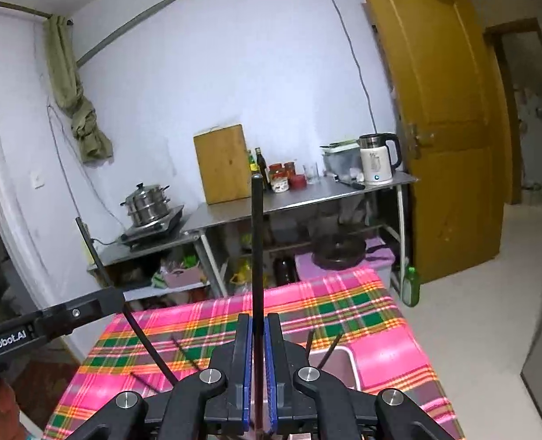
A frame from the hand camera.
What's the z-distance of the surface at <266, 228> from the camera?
Approx. 1.63 m
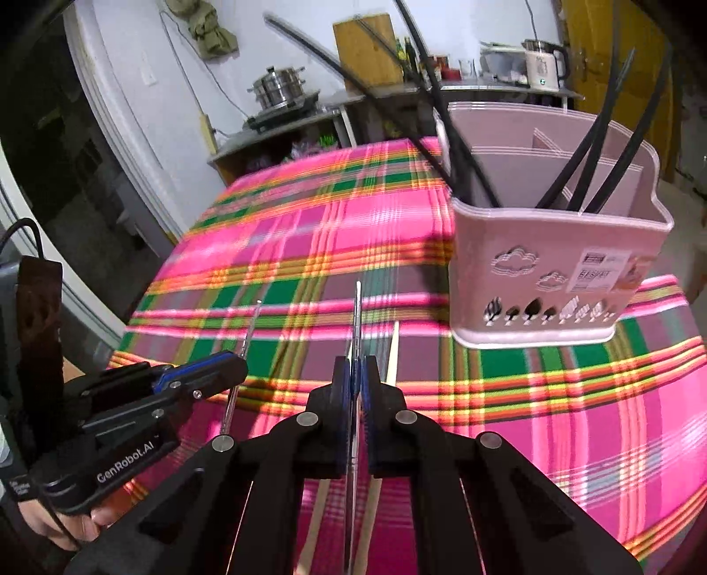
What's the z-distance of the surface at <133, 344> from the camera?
Approx. 0.30 m
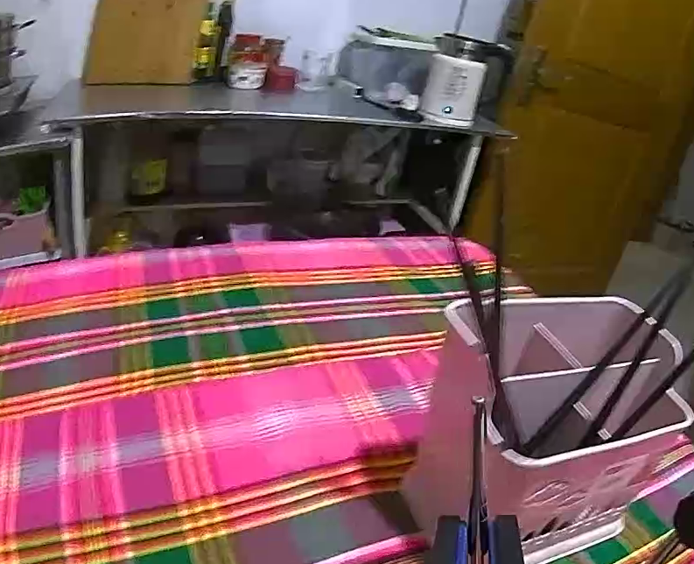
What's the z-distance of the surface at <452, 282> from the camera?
Approx. 0.62 m
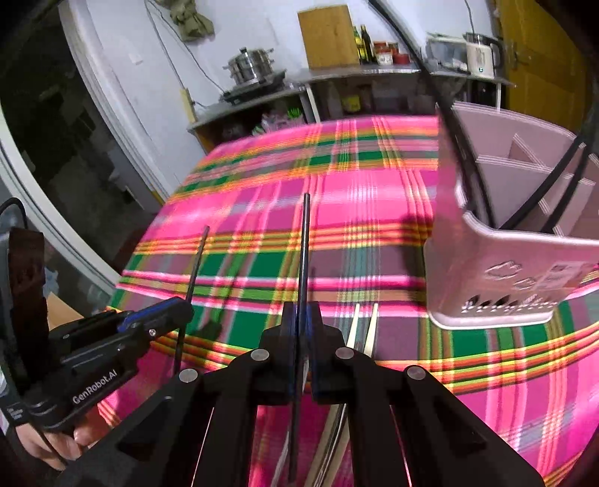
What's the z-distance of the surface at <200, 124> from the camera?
Approx. 1.11 m
